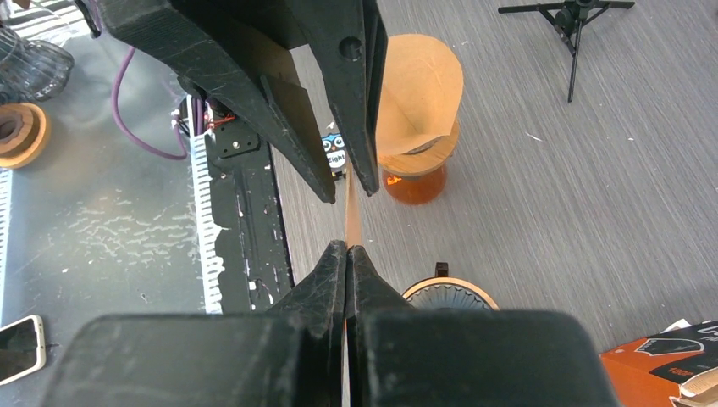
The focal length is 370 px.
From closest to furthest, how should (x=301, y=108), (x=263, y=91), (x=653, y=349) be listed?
(x=263, y=91), (x=301, y=108), (x=653, y=349)

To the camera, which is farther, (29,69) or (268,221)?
(29,69)

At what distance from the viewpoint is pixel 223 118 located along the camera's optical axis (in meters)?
0.590

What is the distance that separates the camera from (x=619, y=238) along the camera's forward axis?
1.497 ft

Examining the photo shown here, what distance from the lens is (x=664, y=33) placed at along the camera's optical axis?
0.522 m

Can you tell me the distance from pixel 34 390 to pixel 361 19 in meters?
0.695

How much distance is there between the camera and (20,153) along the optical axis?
24.19 inches

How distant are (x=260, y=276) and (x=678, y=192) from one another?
559 millimetres

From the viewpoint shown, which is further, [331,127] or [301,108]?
[331,127]

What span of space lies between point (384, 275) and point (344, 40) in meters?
0.399

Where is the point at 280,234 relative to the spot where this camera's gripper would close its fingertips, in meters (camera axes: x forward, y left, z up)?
(0.381, 0.104, -0.020)

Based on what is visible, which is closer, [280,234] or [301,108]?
[301,108]

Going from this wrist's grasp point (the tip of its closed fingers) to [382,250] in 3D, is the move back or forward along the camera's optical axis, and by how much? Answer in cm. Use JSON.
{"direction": "forward", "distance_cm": 35.2}

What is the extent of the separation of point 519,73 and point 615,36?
0.484 ft

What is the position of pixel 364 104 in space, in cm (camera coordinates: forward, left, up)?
(14.4, -0.4, 4.0)

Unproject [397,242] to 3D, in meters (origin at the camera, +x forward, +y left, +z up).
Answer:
(0.501, -0.059, -0.046)

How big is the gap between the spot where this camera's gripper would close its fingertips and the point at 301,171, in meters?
0.046

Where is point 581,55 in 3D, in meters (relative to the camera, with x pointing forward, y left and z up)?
(0.533, -0.334, 0.224)

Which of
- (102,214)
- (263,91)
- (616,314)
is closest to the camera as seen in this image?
(263,91)

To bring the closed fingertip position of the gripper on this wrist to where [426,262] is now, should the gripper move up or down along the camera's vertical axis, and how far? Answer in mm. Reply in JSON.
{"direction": "down", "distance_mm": 54}

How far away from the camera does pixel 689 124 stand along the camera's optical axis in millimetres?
481

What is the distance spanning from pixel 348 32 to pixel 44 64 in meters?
0.775

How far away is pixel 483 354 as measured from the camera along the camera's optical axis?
0.105 feet

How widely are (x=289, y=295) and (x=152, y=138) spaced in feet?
2.066

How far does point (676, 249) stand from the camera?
44.2 cm

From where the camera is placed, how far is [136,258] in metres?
0.554

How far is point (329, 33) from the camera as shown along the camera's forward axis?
4.66 inches
